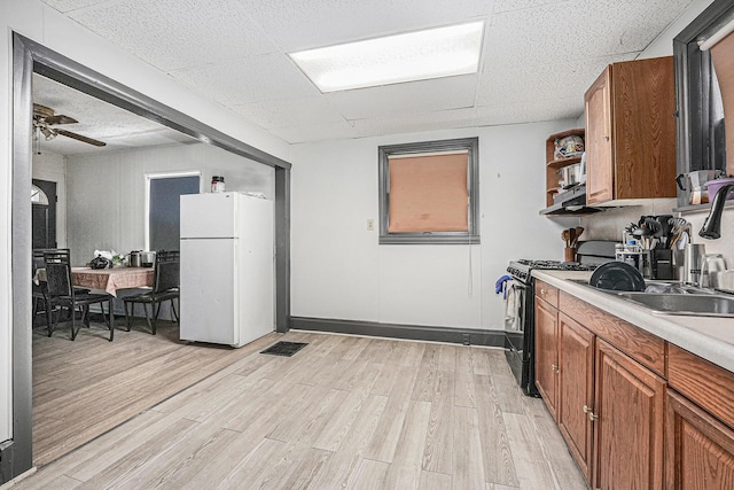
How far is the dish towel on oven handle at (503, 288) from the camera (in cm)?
317.5
